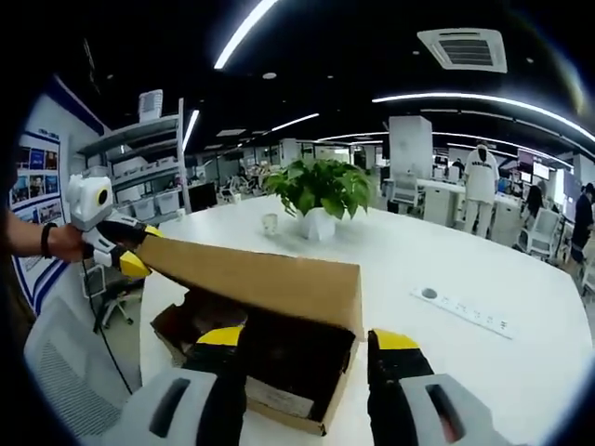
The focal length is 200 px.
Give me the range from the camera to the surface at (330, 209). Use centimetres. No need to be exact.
That's 60 cm.

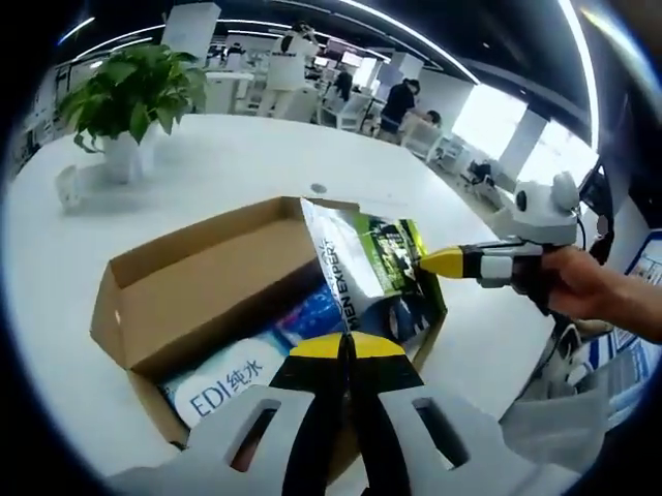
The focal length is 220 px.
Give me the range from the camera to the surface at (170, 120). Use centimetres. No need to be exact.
That's 29 cm.

